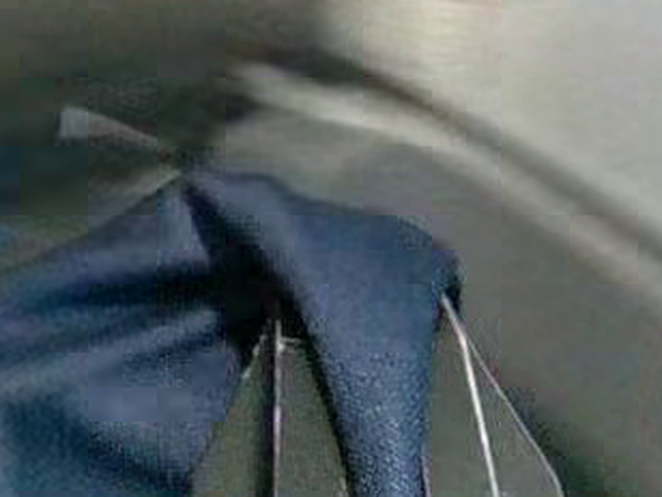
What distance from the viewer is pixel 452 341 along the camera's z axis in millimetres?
92

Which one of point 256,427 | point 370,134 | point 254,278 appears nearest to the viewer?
point 256,427

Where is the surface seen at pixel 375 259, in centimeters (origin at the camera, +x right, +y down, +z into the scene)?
(0.5, 0.1, 9.6)

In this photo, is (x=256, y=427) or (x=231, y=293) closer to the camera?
(x=256, y=427)

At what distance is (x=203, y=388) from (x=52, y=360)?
0.077 ft

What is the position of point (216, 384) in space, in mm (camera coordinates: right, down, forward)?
(-15, 17, 113)

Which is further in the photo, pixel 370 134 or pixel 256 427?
pixel 370 134

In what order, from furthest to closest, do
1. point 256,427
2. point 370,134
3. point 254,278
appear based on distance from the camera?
point 370,134, point 254,278, point 256,427

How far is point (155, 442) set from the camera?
4.38 inches

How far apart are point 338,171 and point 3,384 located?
196 mm

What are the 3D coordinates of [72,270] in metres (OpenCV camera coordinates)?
(-0.036, 0.003, 0.119)

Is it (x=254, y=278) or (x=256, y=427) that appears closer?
(x=256, y=427)

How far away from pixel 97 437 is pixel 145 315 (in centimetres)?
1.7

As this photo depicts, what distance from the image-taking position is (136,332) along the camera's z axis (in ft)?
0.387

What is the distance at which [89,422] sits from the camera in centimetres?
11.4

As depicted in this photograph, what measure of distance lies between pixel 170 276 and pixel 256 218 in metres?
0.021

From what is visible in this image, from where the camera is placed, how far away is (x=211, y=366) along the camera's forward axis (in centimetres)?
11.4

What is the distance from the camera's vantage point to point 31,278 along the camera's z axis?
0.413 feet

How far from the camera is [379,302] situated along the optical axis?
9.0cm

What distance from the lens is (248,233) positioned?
10.1 centimetres

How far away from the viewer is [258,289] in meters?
0.108

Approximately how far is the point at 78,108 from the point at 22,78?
22 mm

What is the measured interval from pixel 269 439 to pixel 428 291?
0.024 metres
